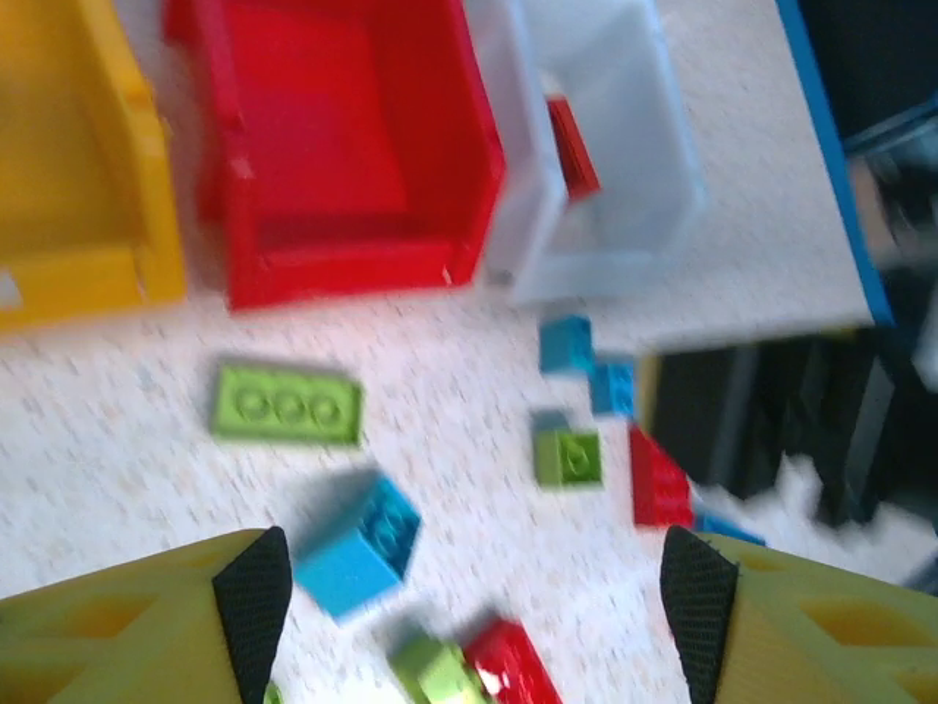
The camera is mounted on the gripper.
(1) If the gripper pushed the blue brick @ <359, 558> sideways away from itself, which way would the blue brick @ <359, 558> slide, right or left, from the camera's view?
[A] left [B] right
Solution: A
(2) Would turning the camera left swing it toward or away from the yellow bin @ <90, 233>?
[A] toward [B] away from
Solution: A
